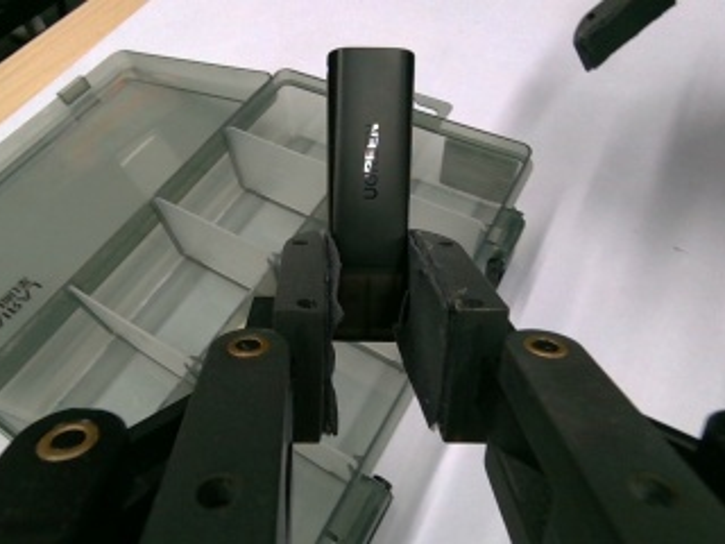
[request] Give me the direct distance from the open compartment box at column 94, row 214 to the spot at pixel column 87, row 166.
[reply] Approx. 1.5 inches
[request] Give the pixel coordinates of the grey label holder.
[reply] Grey label holder not visible
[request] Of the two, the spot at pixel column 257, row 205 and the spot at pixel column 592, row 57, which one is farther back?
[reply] The spot at pixel column 257, row 205
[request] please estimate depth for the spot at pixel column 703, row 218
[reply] Approx. 9.4 inches
